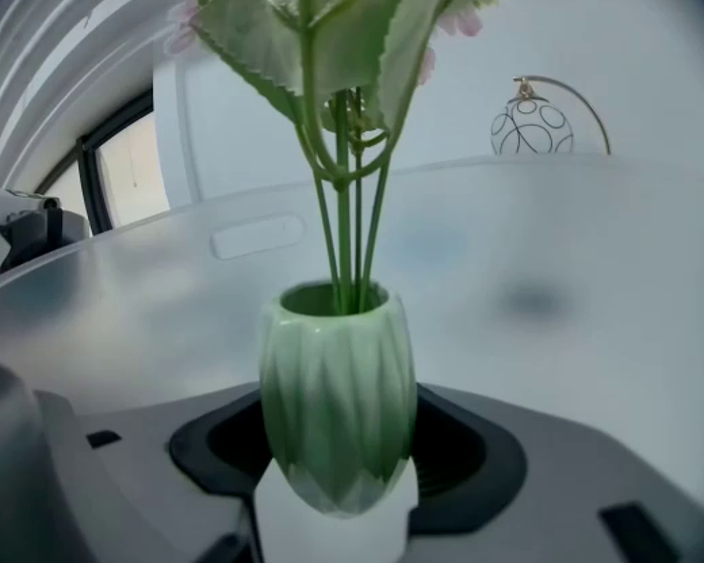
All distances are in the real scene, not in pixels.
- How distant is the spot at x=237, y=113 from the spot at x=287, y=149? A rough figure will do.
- Around 23 cm.
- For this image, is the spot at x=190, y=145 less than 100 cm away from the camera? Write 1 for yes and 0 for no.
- 1
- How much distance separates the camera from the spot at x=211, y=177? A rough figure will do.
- Around 60 cm.
